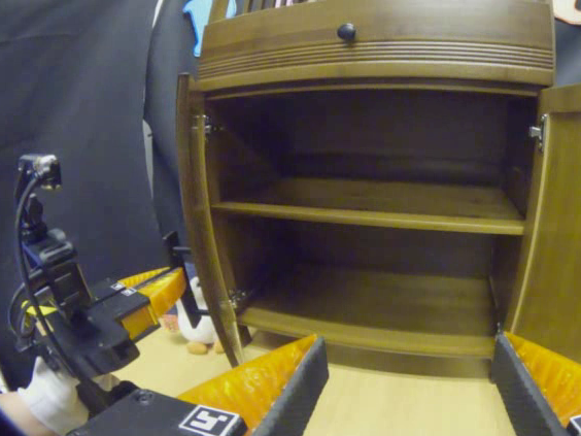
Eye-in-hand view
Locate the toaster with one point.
Not in frame
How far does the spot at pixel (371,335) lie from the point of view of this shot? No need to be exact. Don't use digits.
Five hundred eighty-four millimetres
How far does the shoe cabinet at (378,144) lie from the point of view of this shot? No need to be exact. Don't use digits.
Seven hundred sixty-seven millimetres
